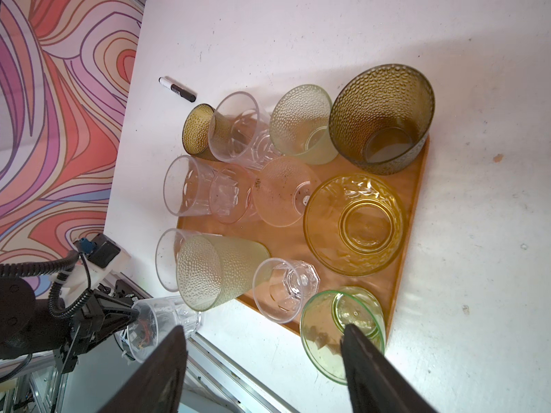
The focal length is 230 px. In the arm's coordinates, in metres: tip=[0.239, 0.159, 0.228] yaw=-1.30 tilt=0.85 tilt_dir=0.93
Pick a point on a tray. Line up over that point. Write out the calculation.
Tray: pixel (284, 241)
Going straight down, the gripper lands at: (362, 279)
Gap right in the picture ~ -0.101 m
Gap up in the picture ~ 0.043 m
Picture right, in the arm's axes = (cos(yaw), sin(yaw)) = (cos(-1.30), sin(-1.30)) = (0.267, -0.964)
Picture up, in the arm's axes = (-sin(yaw), cos(yaw)) = (0.964, 0.267)
Move = gap right * picture right + gap up * picture up = -0.101 * (0.267, -0.964) + 0.043 * (0.964, 0.267) = (0.014, 0.109) m
New position = tip + move = (0.239, 0.159) + (0.014, 0.109) = (0.253, 0.268) m
Length of the move = sqrt(0.014**2 + 0.109**2) = 0.110 m
Lined up already (within 0.02 m)? 0.110 >= 0.02, so no
